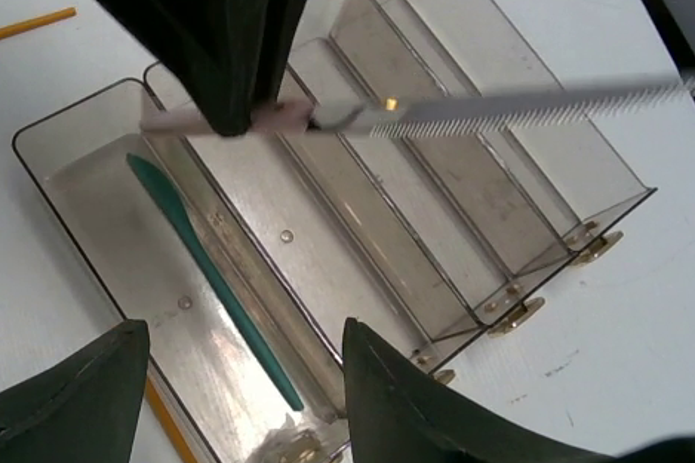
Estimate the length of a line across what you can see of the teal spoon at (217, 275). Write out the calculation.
Physical size ≈ 18.4 cm
Edges: (138, 156), (303, 405)
Size in pixels = √((303 − 138)² + (405 − 156)²) = 299 px
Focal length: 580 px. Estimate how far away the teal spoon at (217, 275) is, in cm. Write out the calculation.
Distance from the camera = focal length × physical size ÷ size in pixels = 580 × 18.4 ÷ 299 = 35.7 cm
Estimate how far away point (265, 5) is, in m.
0.174
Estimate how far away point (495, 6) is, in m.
0.383
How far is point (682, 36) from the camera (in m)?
0.514
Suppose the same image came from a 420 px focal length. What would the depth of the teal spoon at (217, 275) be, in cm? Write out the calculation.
Distance from the camera = focal length × physical size ÷ size in pixels = 420 × 18.4 ÷ 299 = 25.8 cm
